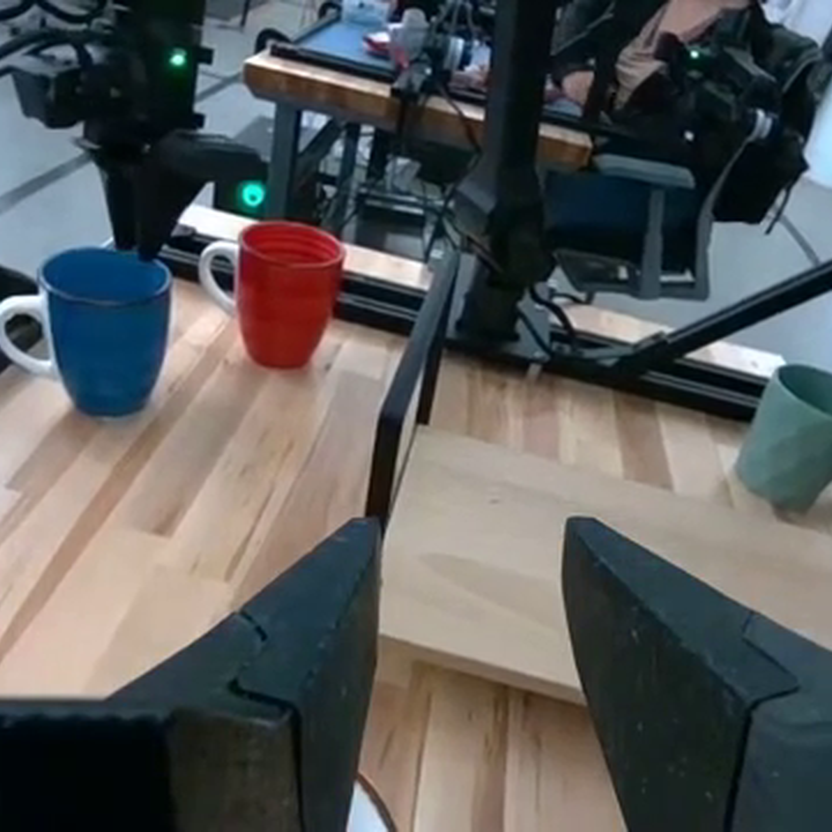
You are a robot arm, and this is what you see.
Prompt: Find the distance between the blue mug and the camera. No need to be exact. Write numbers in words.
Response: four hundred ninety millimetres

